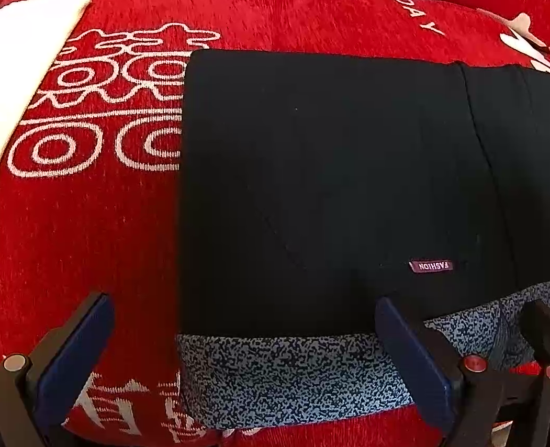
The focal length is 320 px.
| depth to the black pants @ (372, 186) (cm) | 14.1 |
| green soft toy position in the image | green soft toy not visible |
| viewer distance to the spot at pixel (345, 132) (cm) | 15.3 |
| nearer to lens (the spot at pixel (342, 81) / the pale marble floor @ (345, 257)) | not in frame |
